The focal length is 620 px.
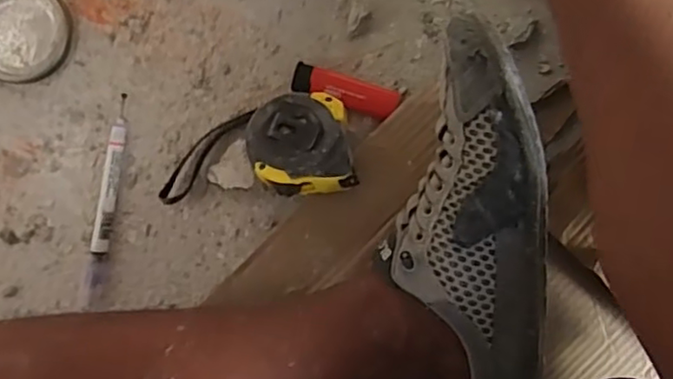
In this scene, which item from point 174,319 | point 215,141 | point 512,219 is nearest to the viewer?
point 512,219

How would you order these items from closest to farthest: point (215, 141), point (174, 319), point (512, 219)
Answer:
point (512, 219) < point (174, 319) < point (215, 141)

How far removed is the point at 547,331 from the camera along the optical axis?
0.46 meters

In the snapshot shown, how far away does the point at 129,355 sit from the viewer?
39.2cm

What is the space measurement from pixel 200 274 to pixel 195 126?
110mm

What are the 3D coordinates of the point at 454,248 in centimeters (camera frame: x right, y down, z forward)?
(7.5, 3.6, 38.5)

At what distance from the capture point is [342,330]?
41.2cm

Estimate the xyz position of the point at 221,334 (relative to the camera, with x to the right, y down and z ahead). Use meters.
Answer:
(-0.065, 0.087, 0.413)

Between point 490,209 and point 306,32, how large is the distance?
0.21m

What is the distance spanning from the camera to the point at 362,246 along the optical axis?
47.1cm

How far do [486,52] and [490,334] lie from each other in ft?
0.57

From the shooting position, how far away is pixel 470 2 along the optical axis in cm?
45.9

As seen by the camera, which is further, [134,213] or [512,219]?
[134,213]

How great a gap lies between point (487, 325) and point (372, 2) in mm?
253

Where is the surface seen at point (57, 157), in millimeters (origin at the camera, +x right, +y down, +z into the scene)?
(-200, -26, 516)

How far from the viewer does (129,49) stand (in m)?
0.51

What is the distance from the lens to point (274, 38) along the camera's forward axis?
485mm

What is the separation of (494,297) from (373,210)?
0.12 m

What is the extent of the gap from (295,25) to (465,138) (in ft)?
0.60

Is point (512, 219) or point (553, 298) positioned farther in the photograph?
point (553, 298)

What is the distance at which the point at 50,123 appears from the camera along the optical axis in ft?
1.70

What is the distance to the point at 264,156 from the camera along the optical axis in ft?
1.45
